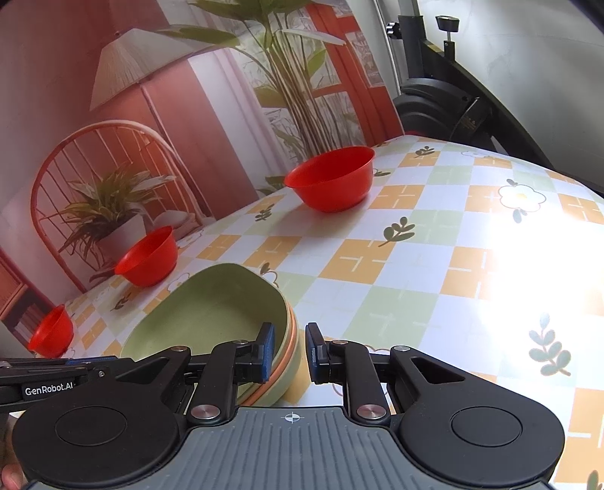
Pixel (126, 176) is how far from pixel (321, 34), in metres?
Approx. 0.541 metres.
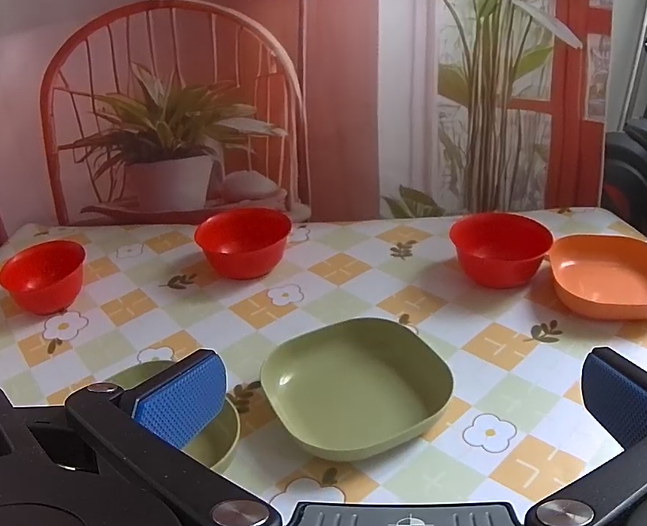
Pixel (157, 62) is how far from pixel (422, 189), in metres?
Approx. 0.468 metres.
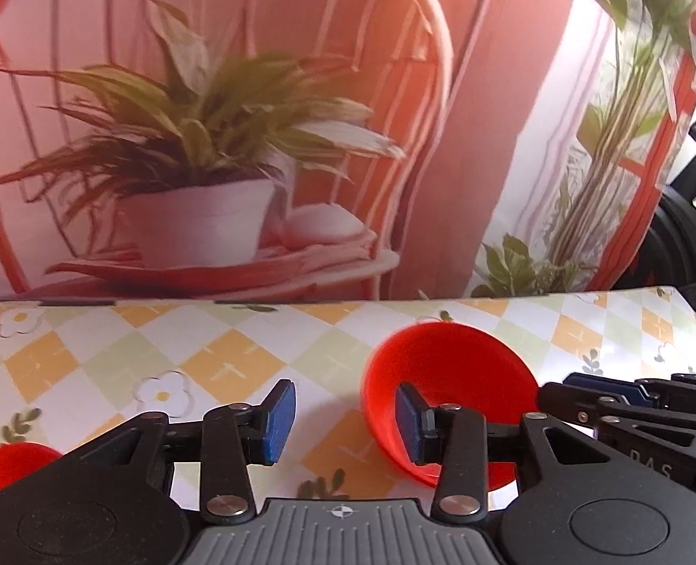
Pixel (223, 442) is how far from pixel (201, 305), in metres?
Approx. 0.264 metres.
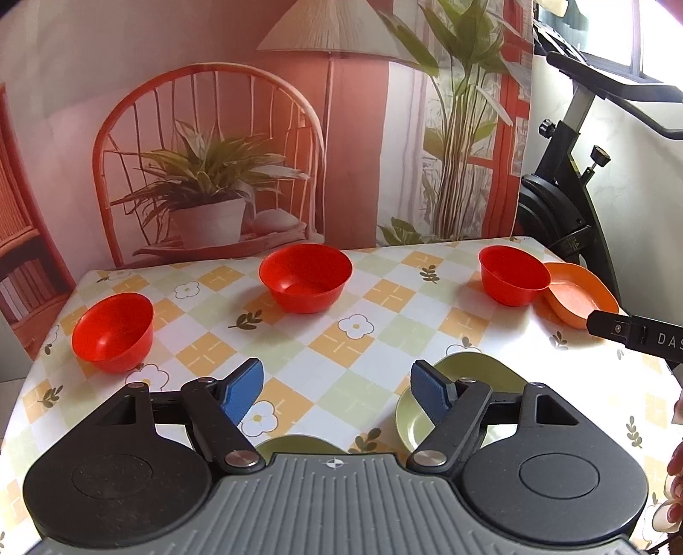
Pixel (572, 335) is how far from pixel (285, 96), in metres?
Approx. 0.579 metres.
